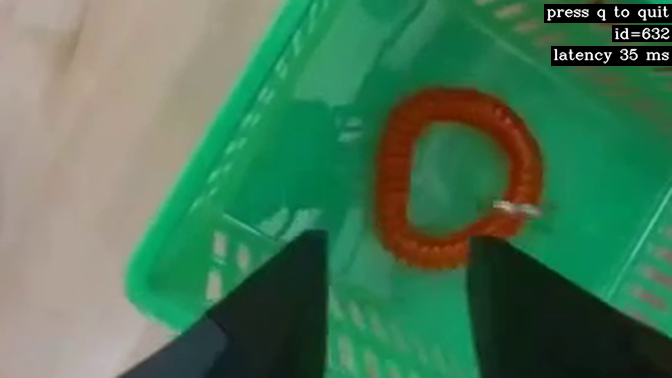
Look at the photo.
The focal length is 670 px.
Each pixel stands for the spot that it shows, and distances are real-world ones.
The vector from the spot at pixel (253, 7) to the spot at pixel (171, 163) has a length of 5 centimetres.
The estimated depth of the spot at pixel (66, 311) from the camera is 18 centimetres.
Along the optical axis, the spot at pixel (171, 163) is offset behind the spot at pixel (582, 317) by 10 centimetres.
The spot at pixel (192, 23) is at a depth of 18 centimetres.
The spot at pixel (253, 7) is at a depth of 18 centimetres.
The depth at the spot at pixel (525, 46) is 19 centimetres.
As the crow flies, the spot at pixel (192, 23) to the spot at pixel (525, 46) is 9 centimetres.
